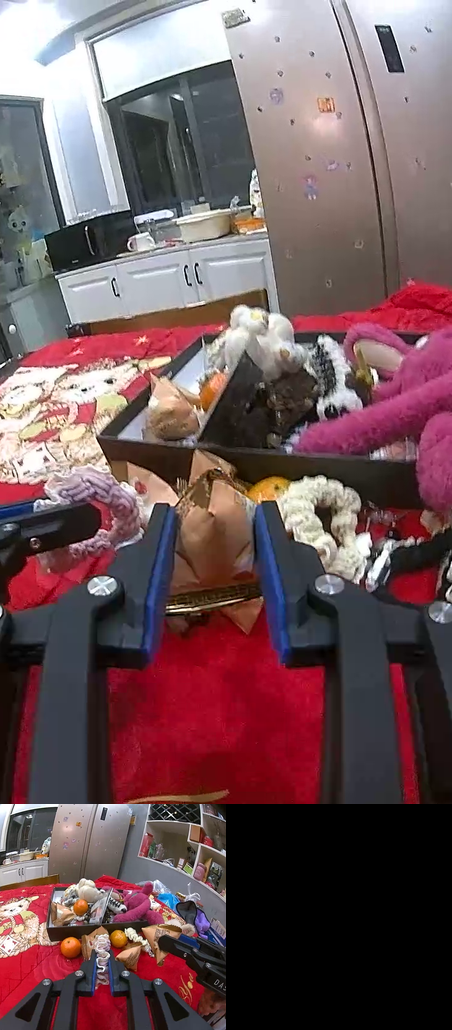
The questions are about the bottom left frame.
is the pale knitted scrunchie near (102, 952) nearer to camera compared to the black box near (76, 933)
Write 1 for yes and 0 for no. 1
What's the length of the vector from the pale knitted scrunchie near (102, 952) to the red cloth near (17, 968) (centimetres)? 16.7
From the camera's viewpoint, is the spot at pixel (51, 917) closer in than the red cloth near (17, 968)? Write 1 for yes and 0 for no. 0
From the camera, how far is the spot at pixel (74, 863) (centimetres)? 107.1
So how far away from us is the spot at pixel (107, 895) in this picture (centimetres)? 21.5
Between the spot at pixel (51, 917) and the spot at pixel (144, 857), how far is it (centimetres)? 115.4
Which one is closer up, the spot at pixel (130, 854) or the spot at pixel (128, 952)? spot at pixel (128, 952)
Say the depth of the spot at pixel (144, 857). Use centimetres. 102.5
